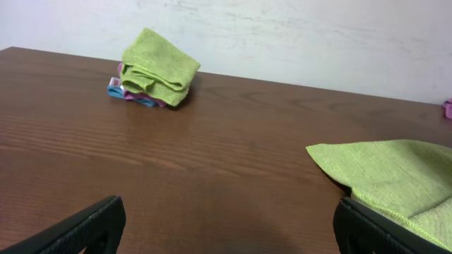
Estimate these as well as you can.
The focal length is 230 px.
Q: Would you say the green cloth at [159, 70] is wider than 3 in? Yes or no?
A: Yes
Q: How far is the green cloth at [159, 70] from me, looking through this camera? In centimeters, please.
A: 40.5 cm from the camera.
